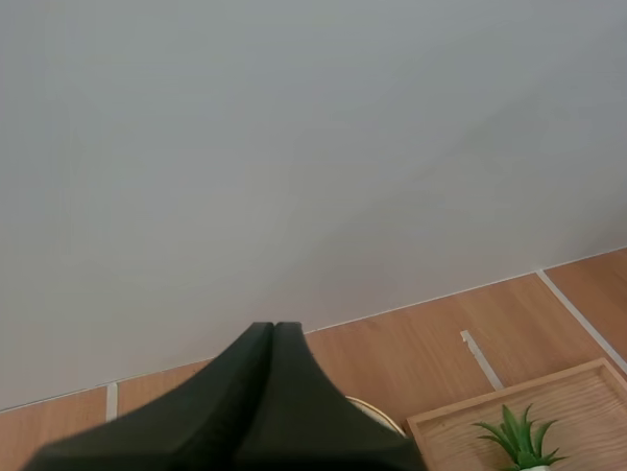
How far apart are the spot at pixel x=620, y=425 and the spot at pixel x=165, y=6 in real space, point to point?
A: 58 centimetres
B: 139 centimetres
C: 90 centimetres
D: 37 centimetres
A: 58 centimetres
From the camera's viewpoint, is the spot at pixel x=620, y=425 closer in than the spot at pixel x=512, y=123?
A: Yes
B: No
B: No
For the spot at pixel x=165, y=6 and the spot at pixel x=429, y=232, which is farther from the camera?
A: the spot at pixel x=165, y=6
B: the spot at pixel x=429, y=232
B: the spot at pixel x=429, y=232
